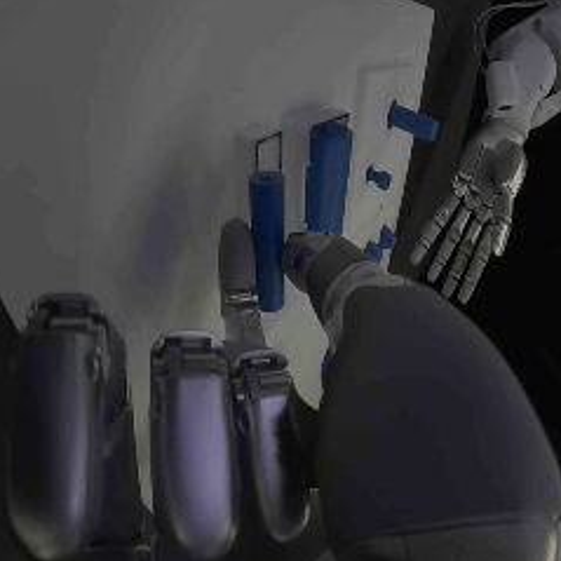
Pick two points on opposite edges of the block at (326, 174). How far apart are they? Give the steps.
True size ~ 2.4 cm
Edge pixels: (306, 172), (348, 177)
Apparent size = sqrt((348 - 306)**2 + (177 - 172)**2) = 42 px
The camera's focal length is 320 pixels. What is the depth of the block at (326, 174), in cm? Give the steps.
Distance from the camera = focal length * true size / apparent size = 320 * 2.4 / 42 = 18.3 cm
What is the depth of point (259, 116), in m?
0.147
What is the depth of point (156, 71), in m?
0.096
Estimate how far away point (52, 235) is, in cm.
8.6
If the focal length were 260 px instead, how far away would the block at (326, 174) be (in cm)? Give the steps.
Distance from the camera = focal length * true size / apparent size = 260 * 2.4 / 42 = 14.9 cm
